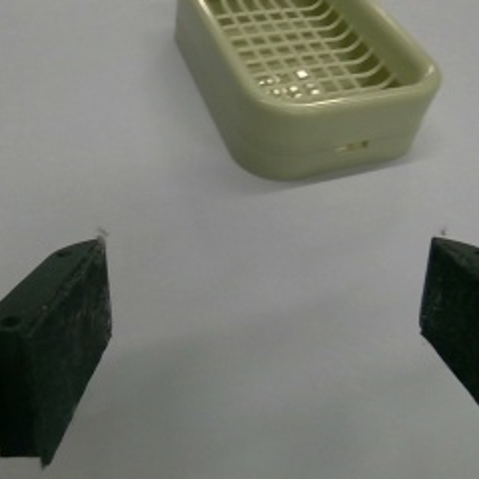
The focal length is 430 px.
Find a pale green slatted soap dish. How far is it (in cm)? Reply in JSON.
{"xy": [316, 76], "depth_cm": 19.4}
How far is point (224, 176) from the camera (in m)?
0.18
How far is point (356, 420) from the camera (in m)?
0.12
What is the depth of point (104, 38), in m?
0.22
